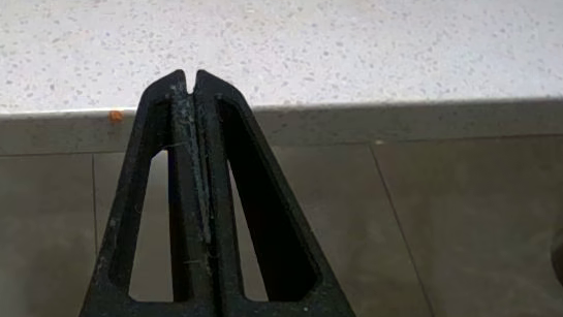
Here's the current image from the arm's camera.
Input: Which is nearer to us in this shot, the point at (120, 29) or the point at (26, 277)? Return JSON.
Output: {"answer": "point at (120, 29)"}
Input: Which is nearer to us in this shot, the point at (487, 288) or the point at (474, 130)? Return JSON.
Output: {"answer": "point at (474, 130)"}
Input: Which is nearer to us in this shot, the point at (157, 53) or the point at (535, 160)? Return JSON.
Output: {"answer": "point at (157, 53)"}
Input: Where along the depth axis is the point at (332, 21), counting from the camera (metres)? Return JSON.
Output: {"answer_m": 0.462}
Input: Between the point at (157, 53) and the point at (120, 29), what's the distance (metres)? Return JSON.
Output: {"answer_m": 0.031}
